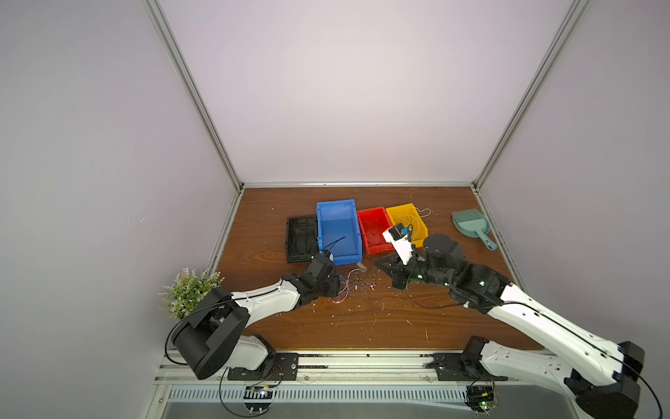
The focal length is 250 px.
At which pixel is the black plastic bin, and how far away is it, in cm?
(302, 232), 106.7 cm
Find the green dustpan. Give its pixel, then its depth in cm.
(466, 221), 108.4 cm
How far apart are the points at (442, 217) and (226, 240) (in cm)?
93.5
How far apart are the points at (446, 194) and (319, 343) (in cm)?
85.7
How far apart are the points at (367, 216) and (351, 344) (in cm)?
46.3
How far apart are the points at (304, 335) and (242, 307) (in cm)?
42.1
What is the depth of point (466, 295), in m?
0.488
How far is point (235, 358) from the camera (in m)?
0.538
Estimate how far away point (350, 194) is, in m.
1.208
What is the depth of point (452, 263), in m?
0.500
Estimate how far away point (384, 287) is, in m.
0.911
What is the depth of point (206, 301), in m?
0.468
